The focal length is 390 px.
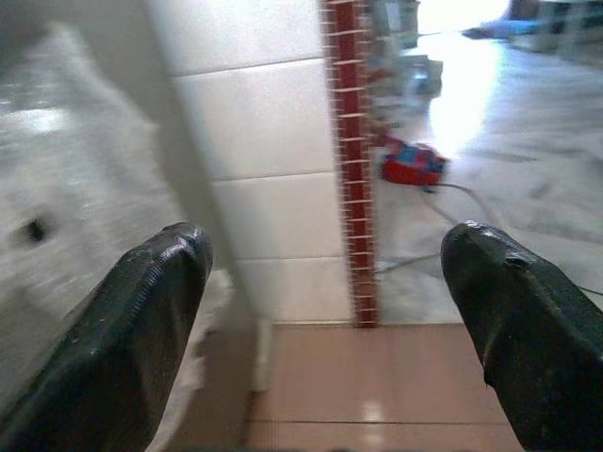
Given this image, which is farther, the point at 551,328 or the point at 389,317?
the point at 389,317

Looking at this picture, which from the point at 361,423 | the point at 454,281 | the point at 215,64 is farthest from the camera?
the point at 361,423

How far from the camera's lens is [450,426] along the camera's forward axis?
84.1 centimetres

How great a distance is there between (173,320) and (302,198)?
80.2cm

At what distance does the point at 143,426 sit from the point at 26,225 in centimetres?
24.7

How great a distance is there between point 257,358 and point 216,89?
659 millimetres

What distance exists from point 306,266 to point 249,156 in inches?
12.50

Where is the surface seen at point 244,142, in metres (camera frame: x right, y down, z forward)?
(-0.121, -0.173, 0.814)

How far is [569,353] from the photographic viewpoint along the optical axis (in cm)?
6.0

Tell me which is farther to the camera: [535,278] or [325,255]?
[325,255]

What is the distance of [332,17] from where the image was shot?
2.169ft

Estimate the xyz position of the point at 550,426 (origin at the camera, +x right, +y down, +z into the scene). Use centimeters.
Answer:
(4.0, 3.3, 6.3)

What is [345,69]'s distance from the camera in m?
0.705

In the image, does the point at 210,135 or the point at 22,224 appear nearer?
the point at 22,224

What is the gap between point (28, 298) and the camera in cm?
26.1

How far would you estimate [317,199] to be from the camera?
34.39 inches

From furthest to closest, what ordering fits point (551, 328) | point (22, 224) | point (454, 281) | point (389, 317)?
point (389, 317) > point (22, 224) > point (454, 281) > point (551, 328)

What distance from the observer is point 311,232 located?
923mm

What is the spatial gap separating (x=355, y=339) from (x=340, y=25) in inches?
29.82

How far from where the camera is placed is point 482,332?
3.21 inches

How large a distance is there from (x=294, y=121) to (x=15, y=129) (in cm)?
55.5

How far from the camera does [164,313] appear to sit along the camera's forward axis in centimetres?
7.2

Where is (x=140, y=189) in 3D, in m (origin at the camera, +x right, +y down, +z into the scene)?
(-0.159, -0.035, 0.383)
